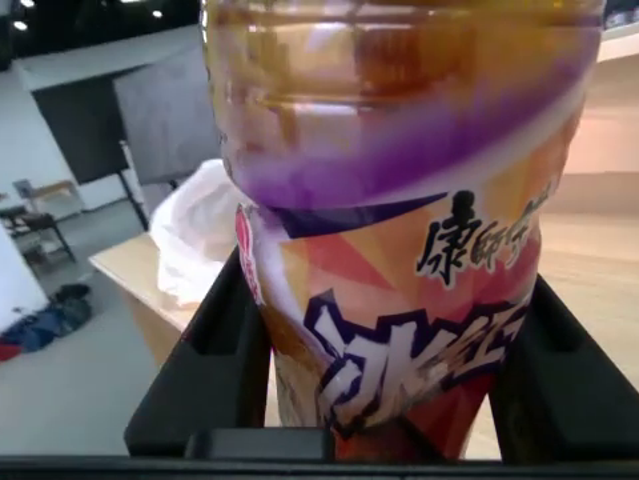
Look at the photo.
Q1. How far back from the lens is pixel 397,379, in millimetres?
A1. Approximately 81mm.

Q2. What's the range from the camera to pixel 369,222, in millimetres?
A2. Maybe 66mm.

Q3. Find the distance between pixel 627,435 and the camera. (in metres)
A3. Roughly 0.063m from the viewpoint.

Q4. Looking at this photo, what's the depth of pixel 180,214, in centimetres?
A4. Roughly 73.0cm from the viewpoint.

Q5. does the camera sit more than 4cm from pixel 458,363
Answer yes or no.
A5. yes

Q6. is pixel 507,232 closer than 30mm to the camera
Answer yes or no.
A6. no

